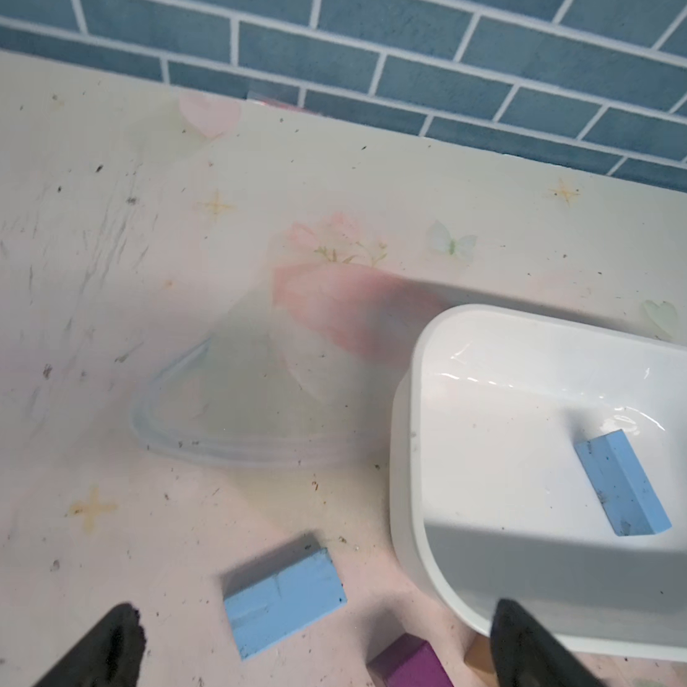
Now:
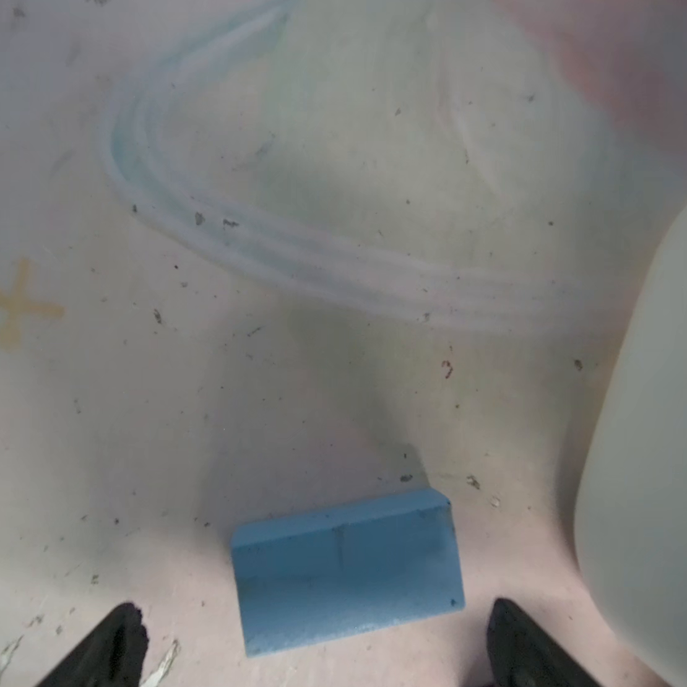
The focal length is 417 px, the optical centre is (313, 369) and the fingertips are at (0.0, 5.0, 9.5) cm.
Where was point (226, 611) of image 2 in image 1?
[227, 652]
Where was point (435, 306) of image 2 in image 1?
[302, 456]
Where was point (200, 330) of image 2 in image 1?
[188, 498]
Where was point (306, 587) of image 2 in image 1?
[265, 613]
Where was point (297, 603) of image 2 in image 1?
[262, 624]
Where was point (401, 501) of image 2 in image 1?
[305, 557]
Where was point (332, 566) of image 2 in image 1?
[276, 598]
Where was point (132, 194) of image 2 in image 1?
[146, 441]
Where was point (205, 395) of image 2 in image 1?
[196, 530]
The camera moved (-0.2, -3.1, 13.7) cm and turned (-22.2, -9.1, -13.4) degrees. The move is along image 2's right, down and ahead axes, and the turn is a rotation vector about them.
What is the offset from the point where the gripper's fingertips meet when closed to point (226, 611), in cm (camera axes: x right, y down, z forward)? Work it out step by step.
Same point in image 1: (227, 652)
Lens distortion: small
Without the rotation = (227, 652) rotated by (22.2, 9.1, 13.4) degrees = (267, 440)
Disparity in y = 440 - 611 = -171 px
Pixels from centre = 440 - 369 = 71 px
Depth = (focal length × move down - pixels from centre × move ahead) / disparity = (417 × (-3.1) - 71 × 13.7) / (-171) = (-1292.7 - 972.7) / (-171) = -2265.4 / (-171) = 13.2 cm
Right of the camera ≈ -2.8 cm
Down from the camera ≈ 7.1 cm
Offset = (right, down, depth) - fingertips = (-2.8, 7.1, 13.2) - (0.0, 5.0, 9.5) = (-2.8, 2.1, 3.7) cm
Would the fingertips close on that exact spot? no
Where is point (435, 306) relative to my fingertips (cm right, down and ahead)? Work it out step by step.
Same point in image 1: (302, 456)
Lens distortion: small
Without the rotation = (302, 456) rotated by (22.2, 9.1, 13.4) degrees = (368, 296)
Disparity in x = 368 - 435 = -67 px
Pixels from centre = 368 - 313 = 55 px
Depth = (focal length × move right - pixels from centre × move ahead) / disparity = (417 × (-0.2) - 55 × 13.7) / (-67) = (-83.4 - 753.5) / (-67) = -836.9 / (-67) = 12.5 cm
Right of the camera = (x - centre x) × depth / focal length = (435 - 313) × 12.5 / 417 = 3.7 cm
Down from the camera = (y - centre y) × depth / focal length = (306 - 369) × 12.5 / 417 = -1.9 cm
Offset = (right, down, depth) - fingertips = (3.7, -1.9, 12.5) - (0.0, 5.0, 9.5) = (3.7, -6.9, 3.0) cm
Would the fingertips close on that exact spot? no
